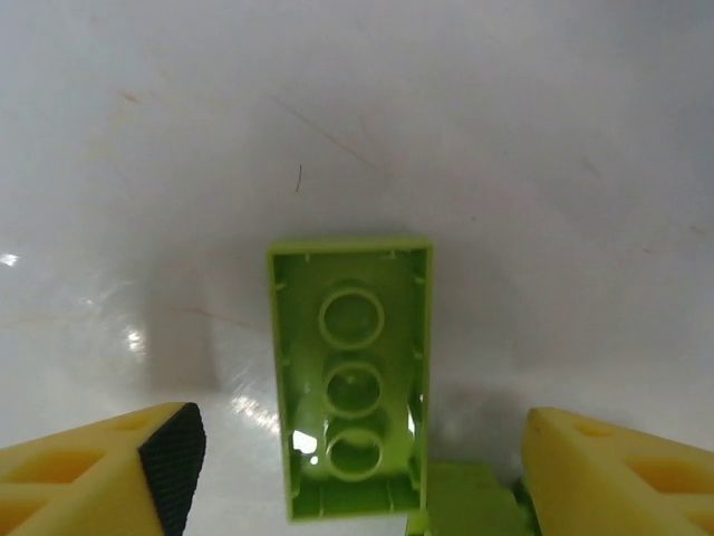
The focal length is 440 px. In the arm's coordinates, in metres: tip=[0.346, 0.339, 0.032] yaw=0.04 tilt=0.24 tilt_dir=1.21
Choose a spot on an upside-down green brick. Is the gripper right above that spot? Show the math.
Upside-down green brick: pixel (350, 380)
Going straight down, the gripper lands at: (361, 425)
Gap right in the picture ≈ -0.003 m
Gap up in the picture ≈ 0.010 m
Picture right, in the arm's axes = (cos(yaw), sin(yaw)) = (cos(0.04), sin(0.04)) = (0.999, 0.040)
Picture up, in the arm's axes = (-sin(yaw), cos(yaw)) = (-0.040, 0.999)
Move = gap right × picture right + gap up × picture up = -0.003 × (0.999, 0.040) + 0.010 × (-0.040, 0.999) = (-0.003, 0.010) m
Target = tip + move = (0.346, 0.339) + (-0.003, 0.010) = (0.343, 0.349) m
Distance to move = √((-0.003)² + 0.010²) = 0.010 m
Lined up (within 0.02 m)? 0.010 < 0.02, so yes
